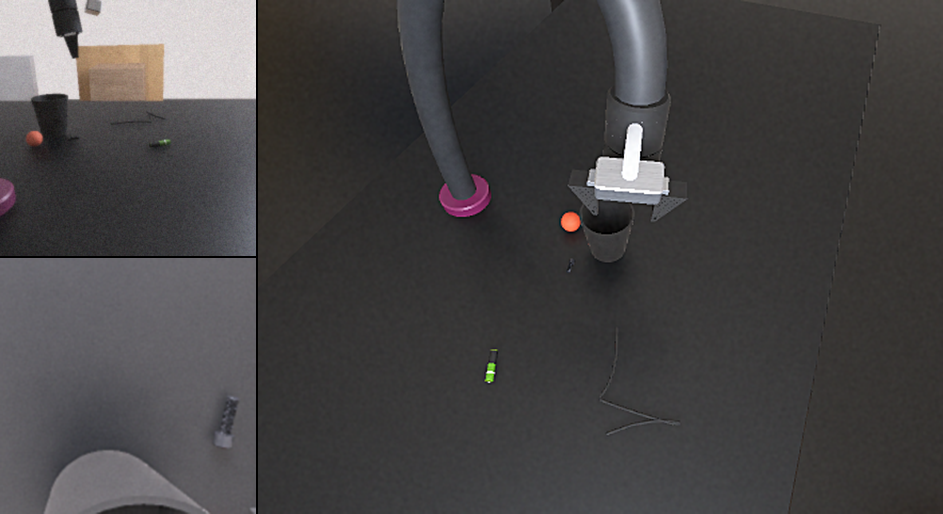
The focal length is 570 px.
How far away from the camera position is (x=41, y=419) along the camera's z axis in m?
0.271

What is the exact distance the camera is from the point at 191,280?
0.270 m

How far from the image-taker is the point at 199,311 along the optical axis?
0.273 meters

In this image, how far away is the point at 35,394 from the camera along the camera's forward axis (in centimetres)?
26.8

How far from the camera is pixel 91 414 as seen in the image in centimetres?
27.4
